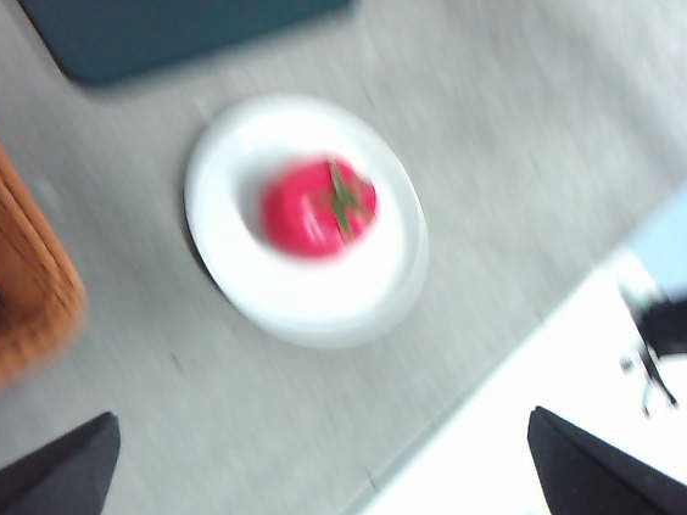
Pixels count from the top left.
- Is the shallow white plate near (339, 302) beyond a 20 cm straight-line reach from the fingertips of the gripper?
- Yes.
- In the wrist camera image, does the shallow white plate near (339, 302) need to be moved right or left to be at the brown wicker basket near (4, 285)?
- Left.
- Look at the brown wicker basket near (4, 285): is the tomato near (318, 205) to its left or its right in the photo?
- Right.
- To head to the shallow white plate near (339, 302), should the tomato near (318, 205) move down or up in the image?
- Down.
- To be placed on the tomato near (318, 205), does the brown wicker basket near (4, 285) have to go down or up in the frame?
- Up.
